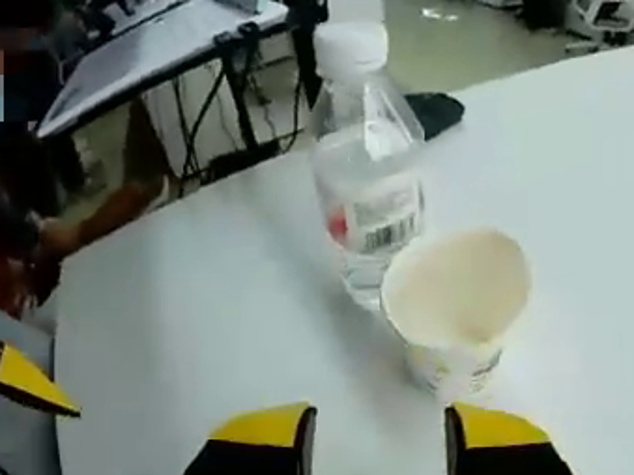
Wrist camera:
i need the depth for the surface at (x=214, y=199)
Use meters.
0.390 m
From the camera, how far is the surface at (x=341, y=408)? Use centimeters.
21.7 cm
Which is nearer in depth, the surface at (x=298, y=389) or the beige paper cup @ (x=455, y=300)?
the beige paper cup @ (x=455, y=300)
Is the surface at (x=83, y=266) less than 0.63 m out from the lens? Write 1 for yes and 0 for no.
1
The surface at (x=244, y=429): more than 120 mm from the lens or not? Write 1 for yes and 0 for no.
0
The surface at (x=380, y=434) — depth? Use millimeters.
201 mm
